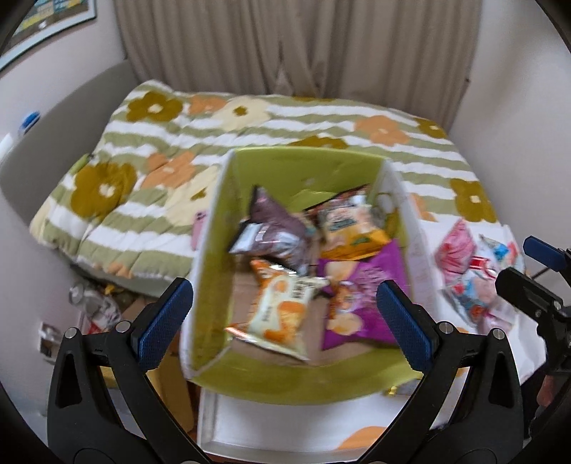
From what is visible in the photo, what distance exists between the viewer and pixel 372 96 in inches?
44.39

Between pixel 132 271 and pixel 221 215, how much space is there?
17.70 inches

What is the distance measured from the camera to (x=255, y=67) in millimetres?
1019

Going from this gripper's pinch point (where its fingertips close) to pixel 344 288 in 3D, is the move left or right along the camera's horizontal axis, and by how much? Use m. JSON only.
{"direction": "right", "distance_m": 0.075}

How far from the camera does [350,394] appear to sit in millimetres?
152

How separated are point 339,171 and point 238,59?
44.15 inches

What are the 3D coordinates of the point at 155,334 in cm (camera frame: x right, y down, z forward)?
(-5.2, 4.6, 6.8)

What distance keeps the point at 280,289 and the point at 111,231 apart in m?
0.651

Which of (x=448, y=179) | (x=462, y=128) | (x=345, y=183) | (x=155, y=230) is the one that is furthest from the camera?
(x=462, y=128)

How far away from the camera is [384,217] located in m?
0.322

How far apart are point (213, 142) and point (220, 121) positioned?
0.169 meters

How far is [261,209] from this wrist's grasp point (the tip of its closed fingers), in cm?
17.9

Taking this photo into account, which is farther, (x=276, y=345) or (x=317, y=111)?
(x=317, y=111)

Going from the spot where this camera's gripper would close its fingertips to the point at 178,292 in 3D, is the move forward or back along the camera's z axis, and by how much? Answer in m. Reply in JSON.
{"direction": "back", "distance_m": 0.038}

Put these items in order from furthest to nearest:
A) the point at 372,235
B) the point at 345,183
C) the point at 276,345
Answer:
the point at 345,183 → the point at 372,235 → the point at 276,345

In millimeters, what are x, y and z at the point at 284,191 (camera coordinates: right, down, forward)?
(-2, -49, 369)

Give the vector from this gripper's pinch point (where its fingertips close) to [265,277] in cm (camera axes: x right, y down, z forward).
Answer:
(-2.5, 3.8, 14.3)

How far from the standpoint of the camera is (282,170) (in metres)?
0.347

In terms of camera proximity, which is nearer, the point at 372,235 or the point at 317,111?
the point at 372,235

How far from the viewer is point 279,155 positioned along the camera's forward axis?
33.3cm

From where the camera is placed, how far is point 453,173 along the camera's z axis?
82.1cm

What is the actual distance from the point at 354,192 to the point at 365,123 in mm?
861

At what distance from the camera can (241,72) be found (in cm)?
107.0

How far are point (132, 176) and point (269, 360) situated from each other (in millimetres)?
799

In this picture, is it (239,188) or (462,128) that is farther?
(462,128)

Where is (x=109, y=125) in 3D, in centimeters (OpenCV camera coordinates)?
(-84.5, -45.7, 72.9)

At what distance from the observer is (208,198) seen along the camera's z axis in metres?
0.671
